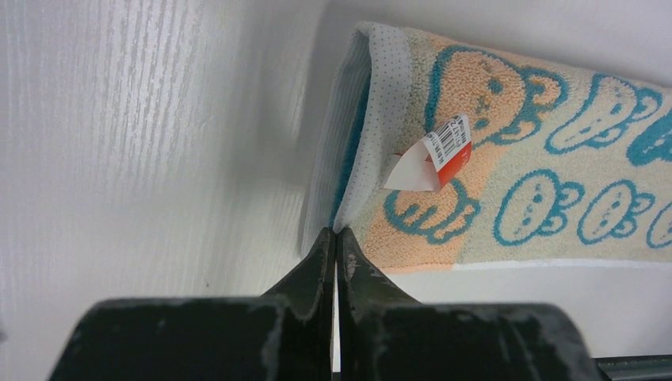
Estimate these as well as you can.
(1) Depth reading at the surface at [5, 273]?
Solution: Roughly 14.3 centimeters from the viewpoint.
(2) Report the point-to-point distance between the surface at [227, 36] and the surface at [5, 273].
Solution: 13.6 centimeters
(3) depth check: the surface at [495, 154] beyond the surface at [227, 36]? (yes/no)
Solution: yes
(4) depth of the surface at [427, 21]
Solution: Roughly 14.0 centimeters.
(5) Is the surface at [578, 152] less than 13 centimeters away from where the picture was taken? (yes/no)
Solution: no
